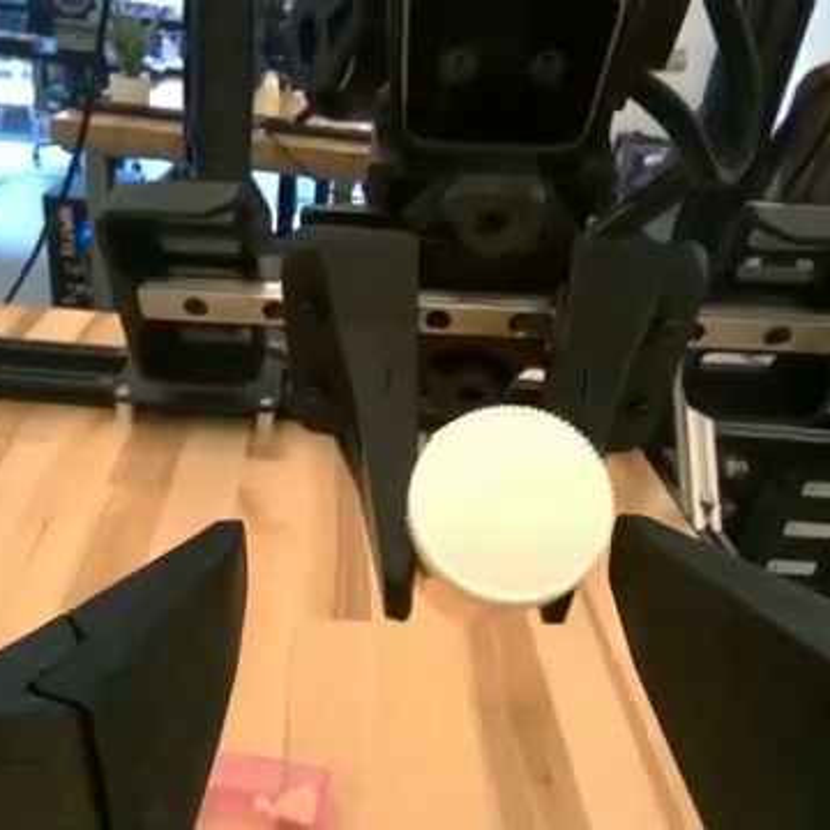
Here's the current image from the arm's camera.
* **the white cap at (508,483) breadth (centimetres):** 2.5
* **depth to the white cap at (508,483) (centimetres):** 9.5
